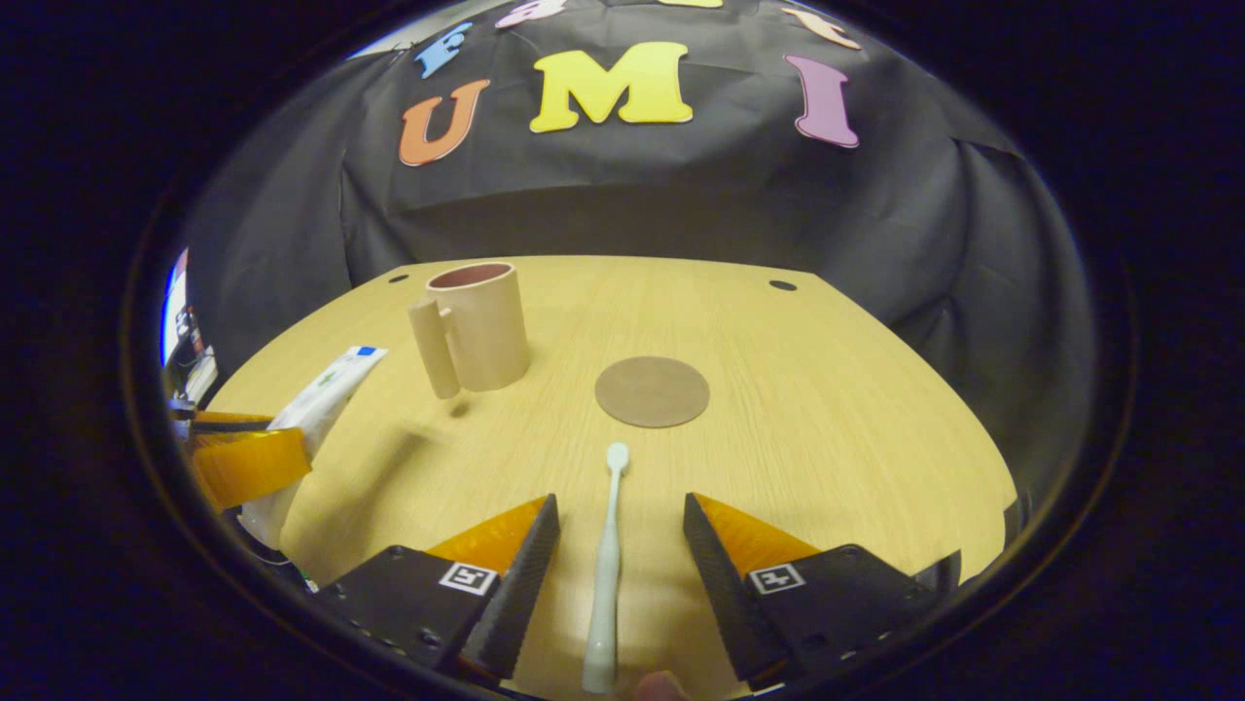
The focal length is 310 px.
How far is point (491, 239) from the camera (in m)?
0.680
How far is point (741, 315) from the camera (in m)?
0.384
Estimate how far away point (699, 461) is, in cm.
18.2
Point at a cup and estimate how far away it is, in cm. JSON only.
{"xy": [477, 326], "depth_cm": 20.3}
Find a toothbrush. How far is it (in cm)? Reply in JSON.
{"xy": [605, 570], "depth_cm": 11.1}
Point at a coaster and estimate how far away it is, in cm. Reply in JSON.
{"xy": [652, 390], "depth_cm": 24.5}
